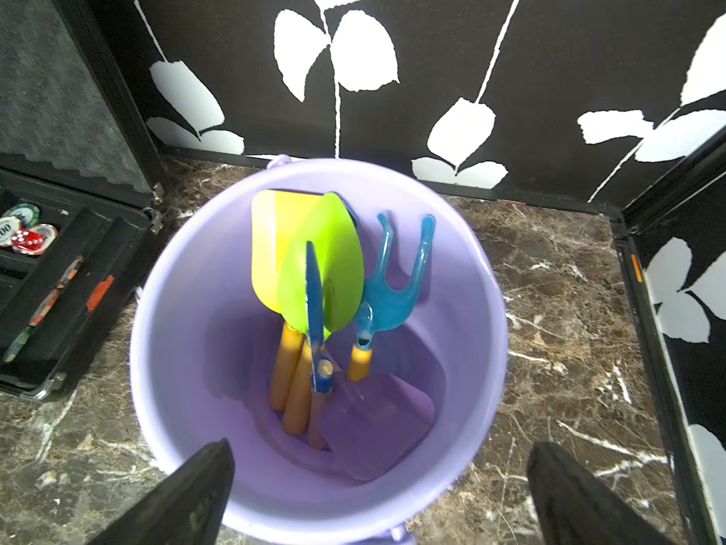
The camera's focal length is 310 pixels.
Check whether the bucket located at (204,341) sits less than 7 centimeters away from the jaw tips. Return JSON.

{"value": false}

